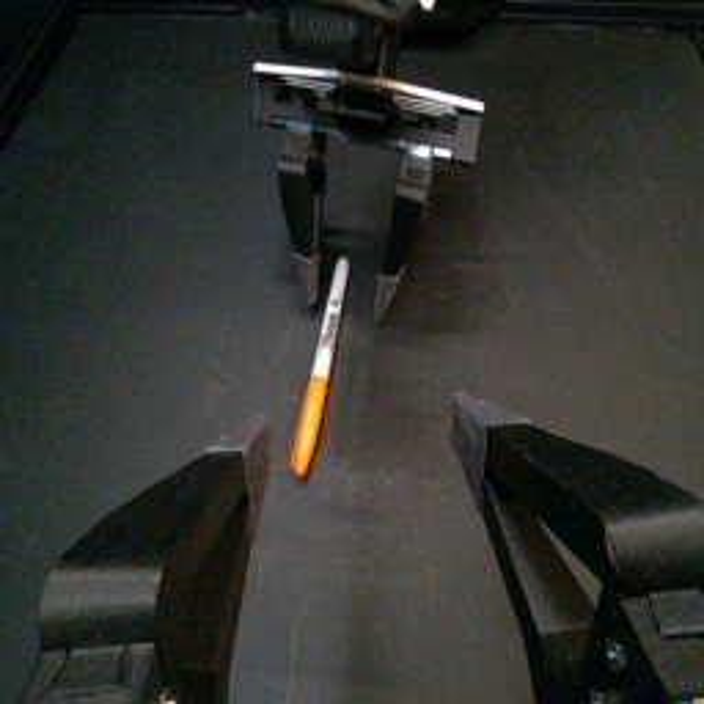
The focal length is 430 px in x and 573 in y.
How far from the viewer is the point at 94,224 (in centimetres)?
37.9

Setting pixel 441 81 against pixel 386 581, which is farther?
pixel 441 81

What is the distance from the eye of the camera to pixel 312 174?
305 millimetres

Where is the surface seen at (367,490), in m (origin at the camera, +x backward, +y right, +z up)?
(-0.281, 0.010, -0.065)

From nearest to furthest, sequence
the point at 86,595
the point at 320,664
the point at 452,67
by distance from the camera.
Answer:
the point at 86,595
the point at 320,664
the point at 452,67

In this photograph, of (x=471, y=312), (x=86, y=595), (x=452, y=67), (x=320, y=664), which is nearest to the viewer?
(x=86, y=595)

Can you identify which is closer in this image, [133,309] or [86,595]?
[86,595]

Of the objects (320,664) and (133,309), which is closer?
(320,664)

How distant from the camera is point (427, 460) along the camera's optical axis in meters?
0.29

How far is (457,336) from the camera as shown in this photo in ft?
1.07

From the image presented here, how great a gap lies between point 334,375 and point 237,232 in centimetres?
13.7

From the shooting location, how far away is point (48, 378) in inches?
12.47

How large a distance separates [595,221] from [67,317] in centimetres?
44.5

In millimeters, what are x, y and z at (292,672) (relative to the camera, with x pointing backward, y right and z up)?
(-240, -33, -133)

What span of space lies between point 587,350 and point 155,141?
1.360ft

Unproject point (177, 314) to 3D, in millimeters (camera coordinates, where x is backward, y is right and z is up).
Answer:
(-338, -137, 25)

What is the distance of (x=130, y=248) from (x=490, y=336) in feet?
0.99

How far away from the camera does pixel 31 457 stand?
29.2 centimetres

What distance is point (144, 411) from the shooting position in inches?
12.01

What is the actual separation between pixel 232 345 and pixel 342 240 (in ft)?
0.38

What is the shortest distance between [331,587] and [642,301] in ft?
0.95

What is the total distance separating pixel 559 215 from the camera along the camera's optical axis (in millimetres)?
377

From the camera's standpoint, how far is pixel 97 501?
279 mm
